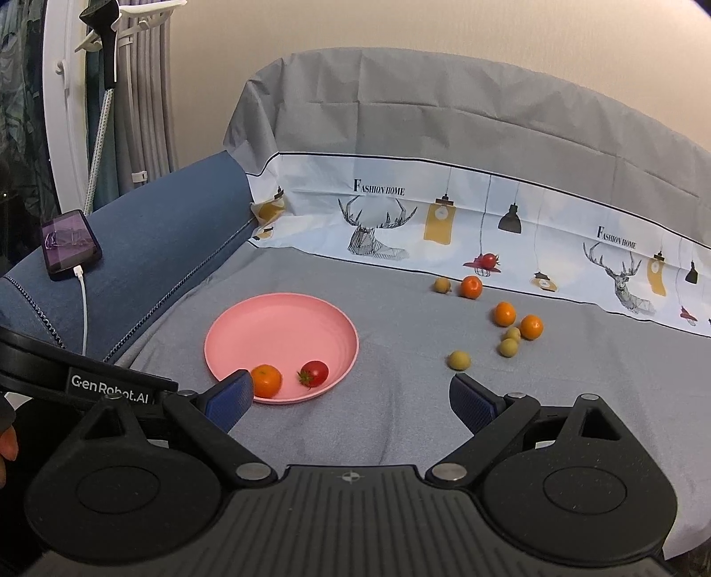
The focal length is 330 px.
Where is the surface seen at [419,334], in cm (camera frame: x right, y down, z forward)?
(9.5, 5.5, 48.1)

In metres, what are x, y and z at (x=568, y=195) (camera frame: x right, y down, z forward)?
(0.506, -0.240, 0.643)

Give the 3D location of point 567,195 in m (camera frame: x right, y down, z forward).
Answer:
(0.505, -0.240, 0.643)

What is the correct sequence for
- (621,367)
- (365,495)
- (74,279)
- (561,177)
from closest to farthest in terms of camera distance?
1. (365,495)
2. (74,279)
3. (621,367)
4. (561,177)

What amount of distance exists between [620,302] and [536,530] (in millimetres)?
771

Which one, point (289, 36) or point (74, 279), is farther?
point (289, 36)

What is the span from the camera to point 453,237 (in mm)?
715

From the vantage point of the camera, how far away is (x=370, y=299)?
54.6 centimetres

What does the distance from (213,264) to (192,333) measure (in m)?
0.192

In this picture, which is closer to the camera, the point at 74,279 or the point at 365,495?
the point at 365,495

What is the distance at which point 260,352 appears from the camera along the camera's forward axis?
0.422m

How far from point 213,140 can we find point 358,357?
0.935 m

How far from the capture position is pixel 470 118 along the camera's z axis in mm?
618

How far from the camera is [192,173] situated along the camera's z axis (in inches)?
23.08

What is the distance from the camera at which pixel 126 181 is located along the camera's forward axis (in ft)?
2.507

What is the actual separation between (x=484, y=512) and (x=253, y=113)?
829 mm

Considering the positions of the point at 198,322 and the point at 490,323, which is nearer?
the point at 198,322

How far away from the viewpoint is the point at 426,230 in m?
0.726

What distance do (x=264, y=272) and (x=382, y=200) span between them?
316mm

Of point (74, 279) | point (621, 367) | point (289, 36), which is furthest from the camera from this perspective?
point (289, 36)

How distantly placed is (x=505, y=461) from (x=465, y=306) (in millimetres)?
509

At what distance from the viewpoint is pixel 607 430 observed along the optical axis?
6.6 centimetres

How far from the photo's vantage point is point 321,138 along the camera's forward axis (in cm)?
69.2
